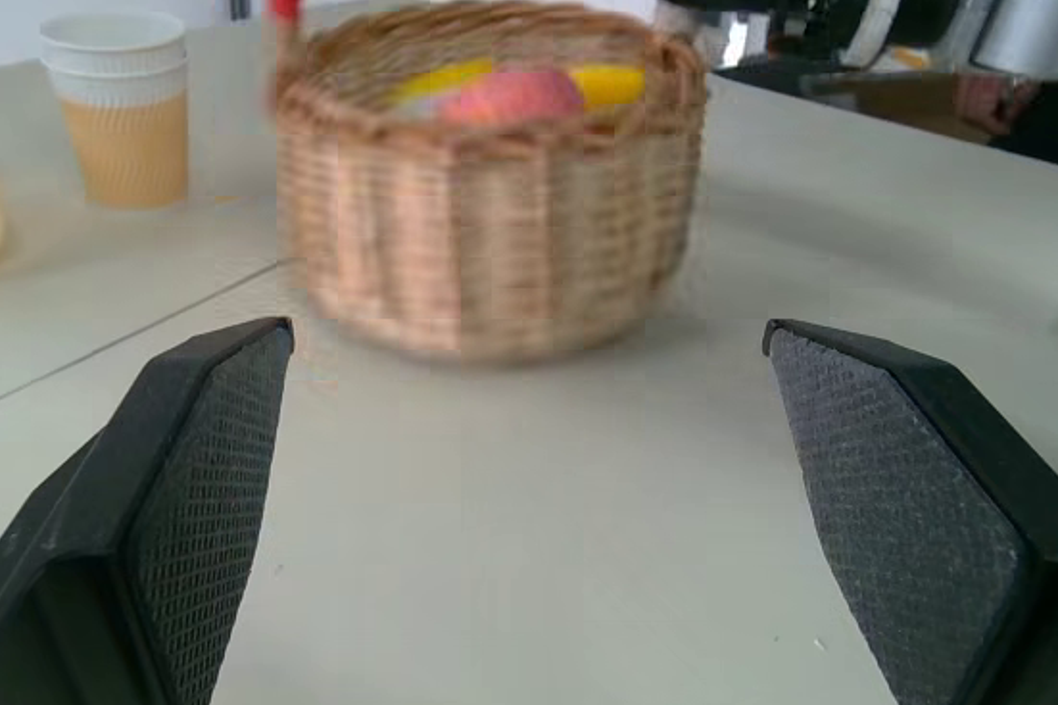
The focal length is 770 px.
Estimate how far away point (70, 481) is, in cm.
6.5
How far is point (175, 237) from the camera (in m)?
0.41
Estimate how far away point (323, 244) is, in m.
0.30
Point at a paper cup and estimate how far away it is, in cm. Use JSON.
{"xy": [121, 106], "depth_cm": 38.5}
